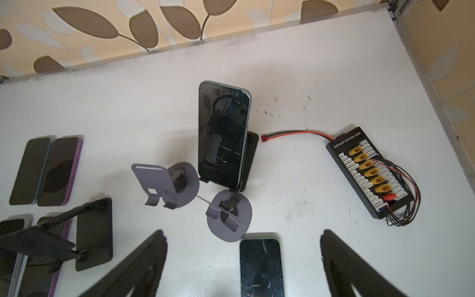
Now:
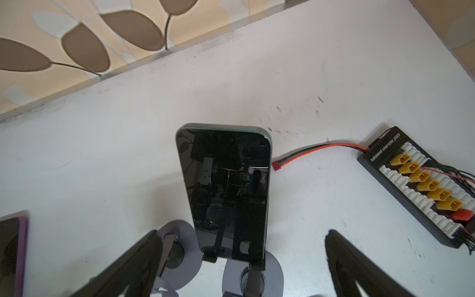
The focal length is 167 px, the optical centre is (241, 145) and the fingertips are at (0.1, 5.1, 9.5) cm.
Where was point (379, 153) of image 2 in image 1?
[341, 143]
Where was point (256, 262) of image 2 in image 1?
[233, 187]
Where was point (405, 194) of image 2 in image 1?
[353, 176]
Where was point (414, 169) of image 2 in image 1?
[362, 158]
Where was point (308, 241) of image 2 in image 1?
[275, 195]
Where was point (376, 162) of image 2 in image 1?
[338, 149]
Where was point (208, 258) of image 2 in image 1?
[203, 179]
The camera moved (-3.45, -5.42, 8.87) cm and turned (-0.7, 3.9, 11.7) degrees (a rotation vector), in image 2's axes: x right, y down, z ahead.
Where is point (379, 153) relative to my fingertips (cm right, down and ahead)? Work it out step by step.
Match in image 1: (341, 143)
Lens distortion: small
Corrected for the turn = (341, 143) rotated by (0.7, -3.9, -11.7) degrees = (324, 123)
Parallax in x = 324 − 379 = -55 px
Pixels from centre = 324 − 241 = 83 px
Depth = (focal length × move right − pixels from centre × move ahead) / parallax = (167 × (-3.45) − 83 × 8.87) / (-55) = (-576.15 − 736.21) / (-55) = -1312.36 / (-55) = 23.9 cm
Right of the camera = (x − centre x) × depth / focal length = (379 − 241) × 23.9 / 167 = 19.7 cm
Down from the camera = (y − centre y) × depth / focal length = (153 − 145) × 23.9 / 167 = 1.1 cm
From the fingertips = (right, down, depth) − fingertips = (19.7, 1.1, 23.9) − (0.1, 5.1, 9.5) = (19.6, -4.0, 14.4) cm
Between the fingers? no
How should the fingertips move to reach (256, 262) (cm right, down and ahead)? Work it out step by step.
Match in image 1: (233, 187)
Lens distortion: small
Corrected for the turn = (233, 187) rotated by (0.7, -3.9, -11.7) degrees = (230, 187)
Parallax in y = 187 − 262 = -75 px
Pixels from centre = 187 − 145 = 42 px
Depth = (focal length × move down − pixels from centre × move ahead) / parallax = (167 × (-5.42) − 42 × 8.87) / (-75) = (-905.14 − 372.54) / (-75) = -1277.68 / (-75) = 17.0 cm
Right of the camera ≈ 1.6 cm
Down from the camera ≈ 11.2 cm
From the fingertips = (right, down, depth) − fingertips = (1.6, 11.2, 17.0) − (0.1, 5.1, 9.5) = (1.5, 6.1, 7.5) cm
Between the fingers? no
